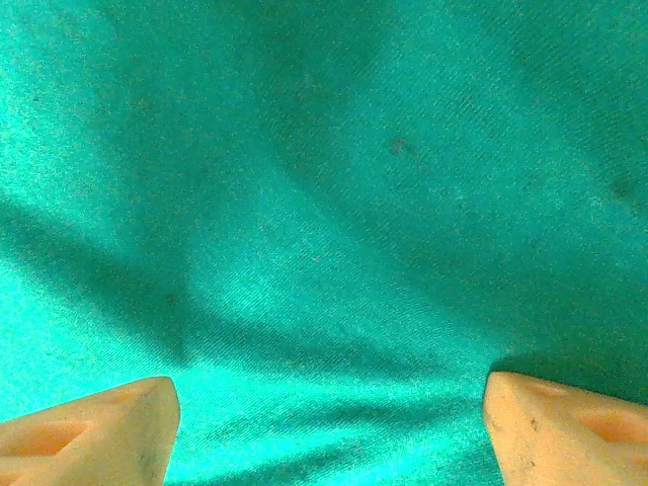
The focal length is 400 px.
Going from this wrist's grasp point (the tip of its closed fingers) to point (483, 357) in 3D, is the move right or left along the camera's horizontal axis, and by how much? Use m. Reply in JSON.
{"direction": "right", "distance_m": 0.033}

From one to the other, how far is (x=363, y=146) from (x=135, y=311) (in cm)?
6.7

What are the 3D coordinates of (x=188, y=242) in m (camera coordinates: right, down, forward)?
(-0.031, 0.000, 0.090)

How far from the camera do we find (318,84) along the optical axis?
0.246ft

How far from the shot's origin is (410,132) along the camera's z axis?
7.5 centimetres

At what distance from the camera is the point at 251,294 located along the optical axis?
3.58 inches

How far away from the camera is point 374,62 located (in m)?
0.07

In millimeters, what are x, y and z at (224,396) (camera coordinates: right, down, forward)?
(-26, 39, 99)

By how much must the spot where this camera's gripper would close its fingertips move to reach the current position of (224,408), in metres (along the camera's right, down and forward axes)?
(-0.027, 0.007, 0.007)

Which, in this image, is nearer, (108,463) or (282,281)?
(108,463)

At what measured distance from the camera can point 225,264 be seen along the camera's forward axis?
0.09 meters

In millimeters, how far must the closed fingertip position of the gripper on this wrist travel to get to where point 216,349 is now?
29

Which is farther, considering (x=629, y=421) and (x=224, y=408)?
(x=224, y=408)

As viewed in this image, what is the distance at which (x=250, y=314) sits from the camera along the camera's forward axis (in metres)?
0.09

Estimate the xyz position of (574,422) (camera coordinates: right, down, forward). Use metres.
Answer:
(0.043, 0.031, 0.067)

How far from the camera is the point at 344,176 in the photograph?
81 mm

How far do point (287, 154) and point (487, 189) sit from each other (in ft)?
0.13

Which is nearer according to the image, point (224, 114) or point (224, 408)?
point (224, 114)

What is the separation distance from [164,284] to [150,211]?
0.69 inches

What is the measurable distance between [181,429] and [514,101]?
4.30 inches

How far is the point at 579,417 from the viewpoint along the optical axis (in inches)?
2.77

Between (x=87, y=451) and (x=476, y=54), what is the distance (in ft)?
0.30

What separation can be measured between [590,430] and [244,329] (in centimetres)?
7.0

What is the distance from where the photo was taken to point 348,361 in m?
0.09
